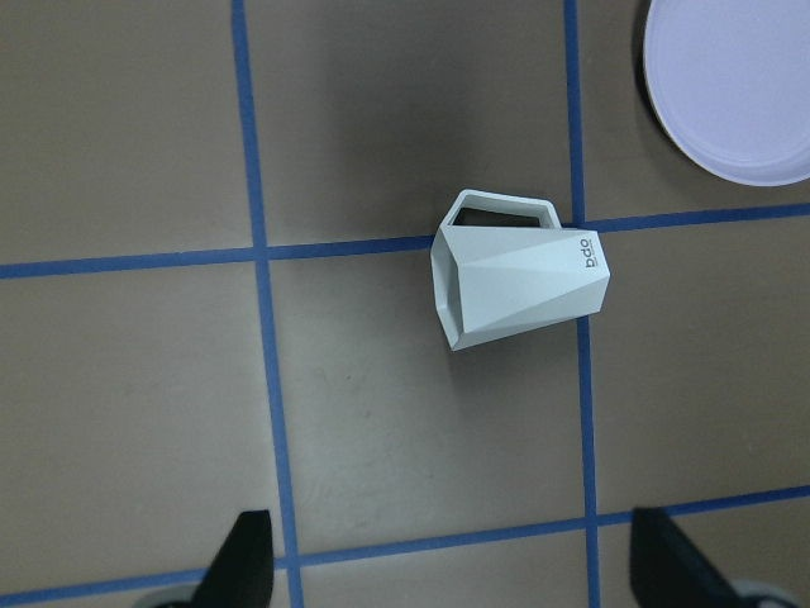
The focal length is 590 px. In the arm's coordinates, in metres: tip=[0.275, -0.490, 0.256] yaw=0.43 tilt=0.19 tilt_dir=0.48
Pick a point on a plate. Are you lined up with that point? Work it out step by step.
Plate: at (727, 62)
Where the gripper would land: (354, 351)
Offset right in the picture ≈ 0.284 m
Offset up in the picture ≈ 0.212 m
Picture right, in the arm's axes = (cos(yaw), sin(yaw)) = (cos(0.43), sin(0.43)) = (0.909, 0.417)
Picture up, in the arm's axes = (-sin(yaw), cos(yaw)) = (-0.417, 0.909)
Move = offset right · picture right + offset up · picture up = 0.284 · (0.909, 0.417) + 0.212 · (-0.417, 0.909) = (0.170, 0.311) m
New position = tip + move = (0.275, -0.490) + (0.170, 0.311) = (0.445, -0.179) m
Length of the move = √(0.170² + 0.311²) = 0.354 m
Lined up (within 0.02 m)? 0.354 ≥ 0.02, so no
